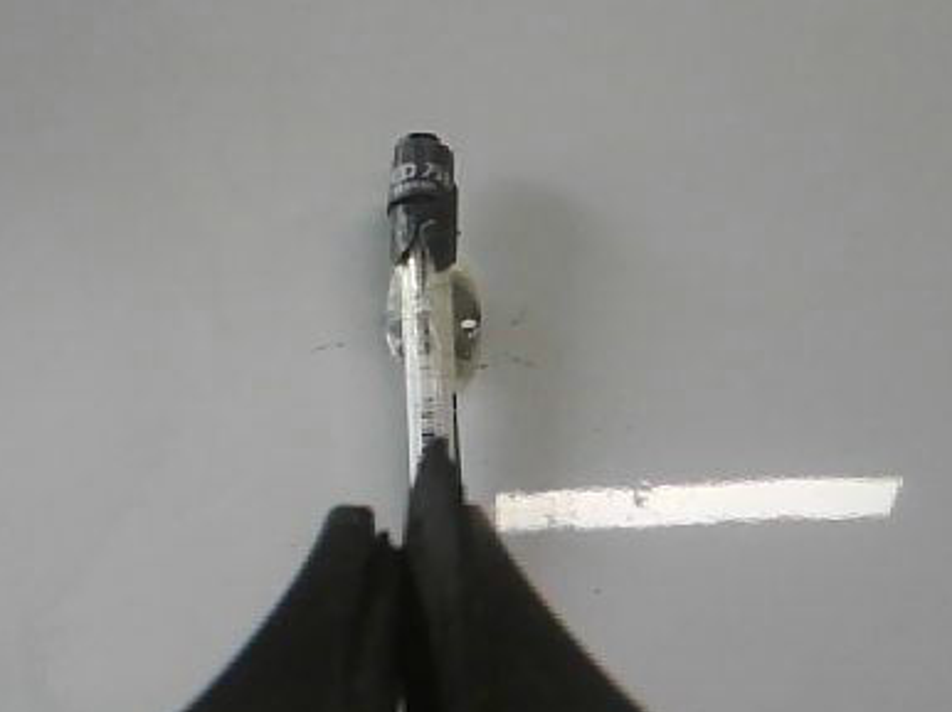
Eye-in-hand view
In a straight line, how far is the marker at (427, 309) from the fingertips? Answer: roughly 10 inches
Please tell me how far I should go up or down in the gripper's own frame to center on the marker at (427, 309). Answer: 2 inches down
